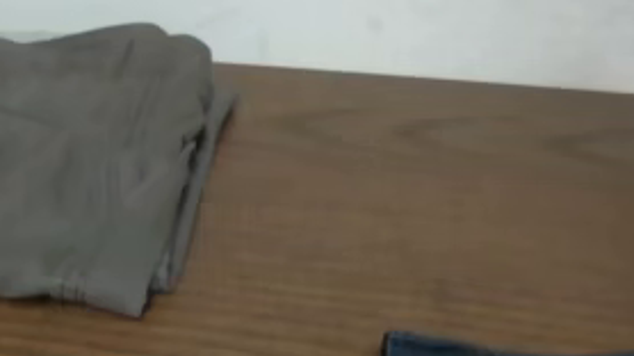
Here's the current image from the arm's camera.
farther from camera: the spot at pixel x=14, y=49 or the spot at pixel x=457, y=327?
Answer: That's the spot at pixel x=14, y=49.
Looking at this photo, what's the depth of the spot at pixel x=459, y=192?
Answer: About 0.465 meters from the camera.
The spot at pixel x=441, y=96 or the spot at pixel x=242, y=247, which one's closer?
Answer: Looks like the spot at pixel x=242, y=247.
What's the distance from my viewpoint to the spot at pixel x=454, y=30?
Answer: 0.586 meters.
